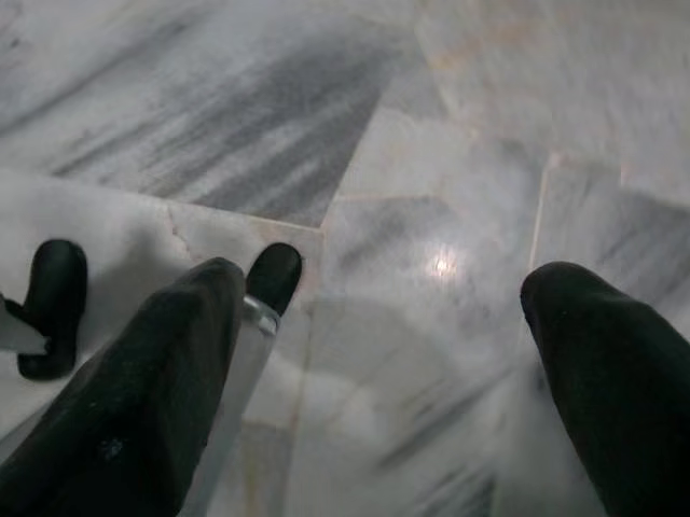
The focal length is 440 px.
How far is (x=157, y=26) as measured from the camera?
1.991 feet

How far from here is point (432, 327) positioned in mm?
639

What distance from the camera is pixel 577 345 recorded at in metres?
0.079

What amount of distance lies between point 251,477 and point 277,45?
0.617 m

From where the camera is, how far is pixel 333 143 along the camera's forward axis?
24.49 inches

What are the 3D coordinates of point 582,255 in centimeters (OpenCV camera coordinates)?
(35.9, 0.3, 65.7)

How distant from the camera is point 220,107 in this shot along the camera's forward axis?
0.612 meters

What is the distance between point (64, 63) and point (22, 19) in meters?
0.078

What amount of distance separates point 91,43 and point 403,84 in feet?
1.447

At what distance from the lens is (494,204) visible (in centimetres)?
64.3

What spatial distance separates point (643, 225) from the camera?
66.6 cm

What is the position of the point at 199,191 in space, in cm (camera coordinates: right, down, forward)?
(-20.3, -8.7, 60.9)

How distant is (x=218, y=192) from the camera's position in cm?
61.1

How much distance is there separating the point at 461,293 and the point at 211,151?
1.356ft

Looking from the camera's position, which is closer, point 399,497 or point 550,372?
point 550,372

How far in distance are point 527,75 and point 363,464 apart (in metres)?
0.623

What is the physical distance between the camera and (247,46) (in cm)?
61.4

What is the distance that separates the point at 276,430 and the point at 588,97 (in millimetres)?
675

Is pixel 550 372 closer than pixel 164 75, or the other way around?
pixel 550 372

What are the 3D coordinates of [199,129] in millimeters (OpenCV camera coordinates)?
(-204, -174, 610)

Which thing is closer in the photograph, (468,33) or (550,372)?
(550,372)
